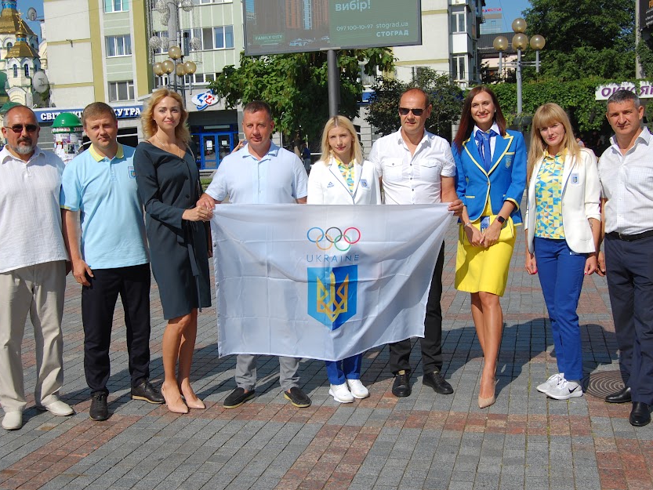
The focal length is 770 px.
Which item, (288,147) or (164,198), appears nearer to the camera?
(164,198)

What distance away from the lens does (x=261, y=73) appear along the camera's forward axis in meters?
25.6

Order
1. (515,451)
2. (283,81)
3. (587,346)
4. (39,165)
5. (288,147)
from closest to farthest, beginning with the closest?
(515,451)
(39,165)
(587,346)
(283,81)
(288,147)

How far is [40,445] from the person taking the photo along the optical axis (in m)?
4.67

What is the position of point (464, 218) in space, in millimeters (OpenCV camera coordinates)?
(940, -182, 5278)

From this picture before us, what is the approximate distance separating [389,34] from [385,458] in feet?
44.1

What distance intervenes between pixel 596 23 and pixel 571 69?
189 inches

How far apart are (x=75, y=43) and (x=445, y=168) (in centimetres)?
5517

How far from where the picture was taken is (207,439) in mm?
4709

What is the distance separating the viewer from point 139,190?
16.7 ft

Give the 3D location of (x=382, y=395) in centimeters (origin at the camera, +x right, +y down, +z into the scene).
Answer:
(39, 106, 545)

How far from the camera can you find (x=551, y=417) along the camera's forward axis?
485cm

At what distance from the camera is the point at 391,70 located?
23.6 metres

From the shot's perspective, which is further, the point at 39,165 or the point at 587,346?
the point at 587,346

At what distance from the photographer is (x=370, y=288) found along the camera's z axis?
17.3 ft

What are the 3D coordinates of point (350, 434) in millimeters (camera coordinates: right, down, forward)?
(143, 1152, 4697)

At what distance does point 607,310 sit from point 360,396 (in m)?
3.71

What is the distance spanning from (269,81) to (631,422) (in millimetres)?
21525

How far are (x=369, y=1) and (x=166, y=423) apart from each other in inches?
512

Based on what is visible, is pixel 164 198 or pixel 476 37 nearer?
pixel 164 198

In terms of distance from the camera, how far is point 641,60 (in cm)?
3682

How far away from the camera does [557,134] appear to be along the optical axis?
512cm

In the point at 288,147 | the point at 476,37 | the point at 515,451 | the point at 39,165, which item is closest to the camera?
the point at 515,451
